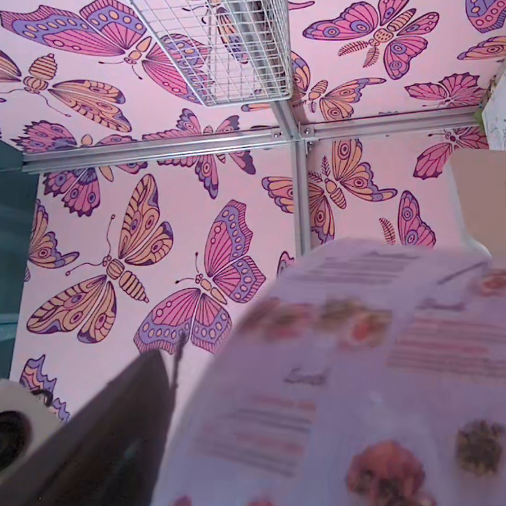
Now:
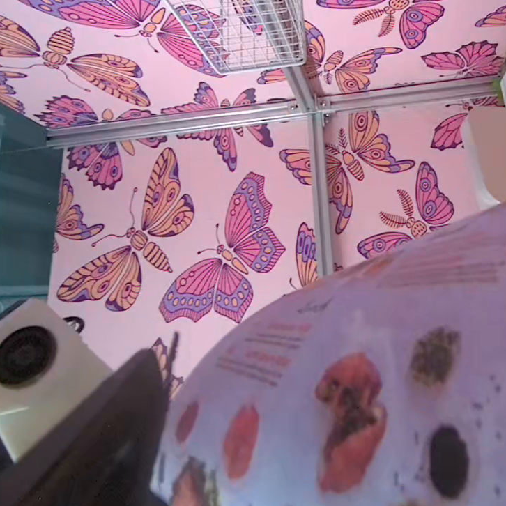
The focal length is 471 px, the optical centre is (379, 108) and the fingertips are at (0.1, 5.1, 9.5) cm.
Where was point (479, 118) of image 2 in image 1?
[463, 160]
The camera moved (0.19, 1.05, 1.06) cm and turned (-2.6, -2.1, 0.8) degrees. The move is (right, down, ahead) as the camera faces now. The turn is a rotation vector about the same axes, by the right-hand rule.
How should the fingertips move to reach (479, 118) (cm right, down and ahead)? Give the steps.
Match in image 1: (463, 160)
Lens distortion: small, but non-square pixels can throw off triangulation
Depth by eye ≈ 28.6 cm
Right of the camera = (x - centre x) · depth / focal length = (479 - 379) · 28.6 / 471 = 6.1 cm
Down from the camera = (y - centre y) · depth / focal length = (118 - 108) · 28.6 / 471 = 0.6 cm
From the fingertips = (right, down, depth) - fingertips = (6.1, 0.6, 28.6) - (0.1, 5.1, 9.5) = (6.0, -4.5, 19.1) cm
Would closing now pinch that exact spot? no
